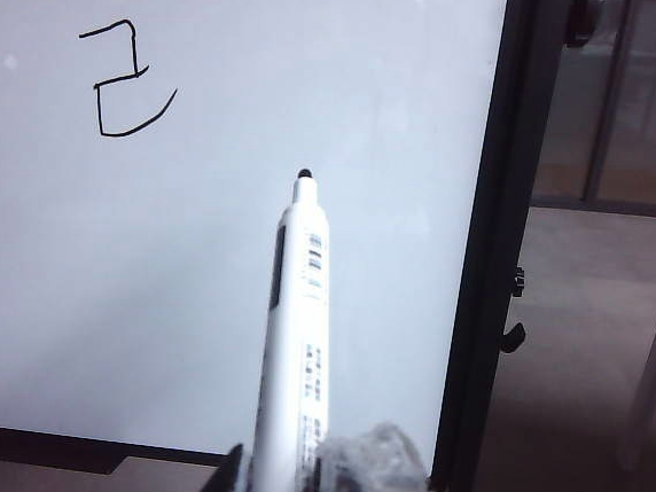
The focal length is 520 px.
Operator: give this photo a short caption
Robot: marker poised at a whiteboard
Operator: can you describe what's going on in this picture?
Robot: a white marker with a black tip is held up in front of a whiteboard with a black frame. there's a black squiggle that looks a bit like a 2 drawn at the upper left, and the rest of the board is mostly blank. a greyish floor shows on the right.
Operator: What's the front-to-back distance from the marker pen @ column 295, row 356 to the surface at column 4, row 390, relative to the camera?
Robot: 404 millimetres
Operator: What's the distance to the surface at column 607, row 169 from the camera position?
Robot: 2818 millimetres
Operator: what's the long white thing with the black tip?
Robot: a marker pen
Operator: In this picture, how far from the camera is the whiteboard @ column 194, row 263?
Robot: 441 millimetres
